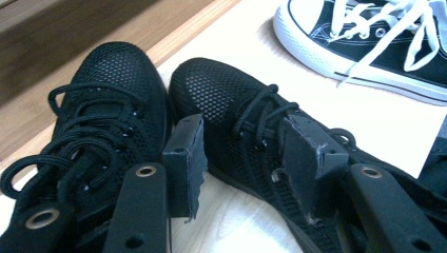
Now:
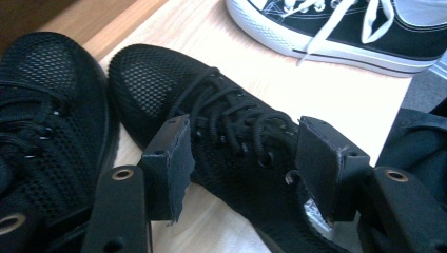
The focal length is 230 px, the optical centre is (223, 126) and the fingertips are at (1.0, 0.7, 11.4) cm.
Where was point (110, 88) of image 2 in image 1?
[171, 95]
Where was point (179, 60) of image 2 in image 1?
[238, 75]
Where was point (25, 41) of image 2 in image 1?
[105, 49]
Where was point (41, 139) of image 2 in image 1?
[124, 136]
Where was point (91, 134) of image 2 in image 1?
[156, 136]
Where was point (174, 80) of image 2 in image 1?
[236, 93]
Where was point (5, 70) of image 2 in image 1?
[89, 73]
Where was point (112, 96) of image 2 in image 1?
[173, 103]
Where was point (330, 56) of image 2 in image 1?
[371, 81]
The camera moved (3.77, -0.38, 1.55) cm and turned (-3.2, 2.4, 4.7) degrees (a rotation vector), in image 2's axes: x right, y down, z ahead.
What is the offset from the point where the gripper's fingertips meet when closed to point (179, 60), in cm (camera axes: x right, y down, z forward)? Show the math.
Match in image 1: (238, 75)
Lens distortion: small
With the camera's turn undone = (238, 75) rotated by (3.2, -2.4, -4.7) degrees = (224, 61)
Parallax in x = 224 - 179 = 45 px
Pixels from centre = 224 - 223 = 1 px
Depth = (focal length · move right - pixels from centre · move ahead) / parallax = (230 · 3.77 - 1 · 1.55) / 45 = (867.1 - 1.55) / 45 = 865.55 / 45 = 19.2 cm
Right of the camera = (x - centre x) · depth / focal length = (179 - 223) · 19.2 / 230 = -3.7 cm
Down from the camera = (y - centre y) · depth / focal length = (60 - 126) · 19.2 / 230 = -5.5 cm
From the fingertips = (right, down, depth) - fingertips = (-3.7, -5.5, 19.2) - (1.0, 0.7, 11.4) = (-4.7, -6.2, 7.8) cm
If I closed now, would that point be between the fingertips? no
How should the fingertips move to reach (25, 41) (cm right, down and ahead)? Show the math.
Match in image 1: (105, 49)
Lens distortion: small
With the camera's turn undone = (105, 49) rotated by (3.2, -2.4, -4.7) degrees = (83, 43)
Parallax in x = 83 - 25 = 58 px
Pixels from centre = 83 - 223 = -140 px
Depth = (focal length · move right - pixels from centre · move ahead) / parallax = (230 · 3.77 - (-140) · 1.55) / 58 = (867.1 - (-217)) / 58 = 1084.1 / 58 = 18.7 cm
Right of the camera ≈ -16.3 cm
Down from the camera ≈ -7.0 cm
From the fingertips = (right, down, depth) - fingertips = (-16.3, -7.0, 18.7) - (1.0, 0.7, 11.4) = (-17.3, -7.7, 7.3) cm
If I closed now, would that point be between the fingertips? no
